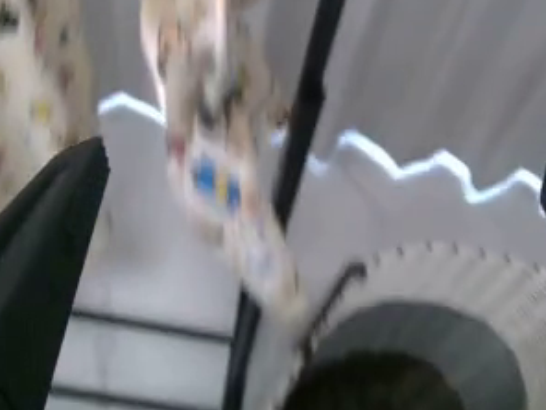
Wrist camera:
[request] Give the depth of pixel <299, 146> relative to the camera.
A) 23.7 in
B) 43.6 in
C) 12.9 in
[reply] A)
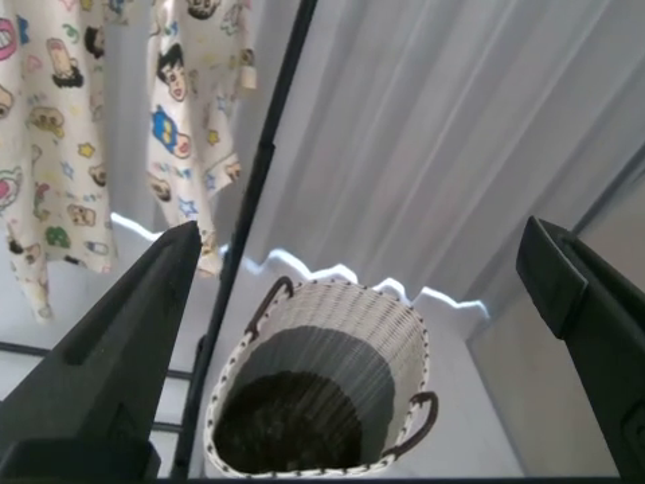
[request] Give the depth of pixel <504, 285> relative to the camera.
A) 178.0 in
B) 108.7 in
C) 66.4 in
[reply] C)
